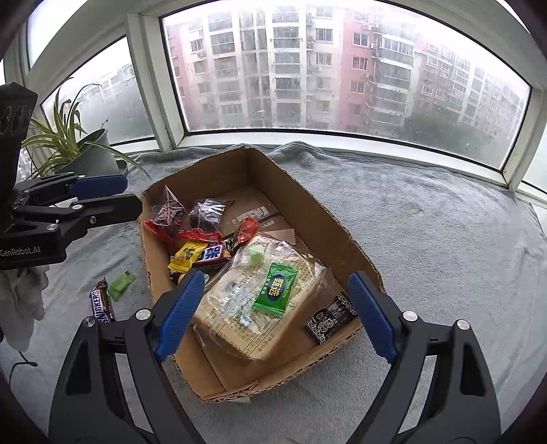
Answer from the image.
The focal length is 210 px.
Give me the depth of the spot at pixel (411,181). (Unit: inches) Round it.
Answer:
12
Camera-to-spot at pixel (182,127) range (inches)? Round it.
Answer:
16
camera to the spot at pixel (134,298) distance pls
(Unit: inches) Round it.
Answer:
8
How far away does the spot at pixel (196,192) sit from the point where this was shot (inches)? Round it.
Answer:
11
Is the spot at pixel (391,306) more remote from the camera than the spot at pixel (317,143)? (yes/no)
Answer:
No.
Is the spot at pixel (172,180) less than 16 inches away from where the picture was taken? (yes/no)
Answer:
Yes.
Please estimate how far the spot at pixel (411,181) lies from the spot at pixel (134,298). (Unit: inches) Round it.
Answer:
18
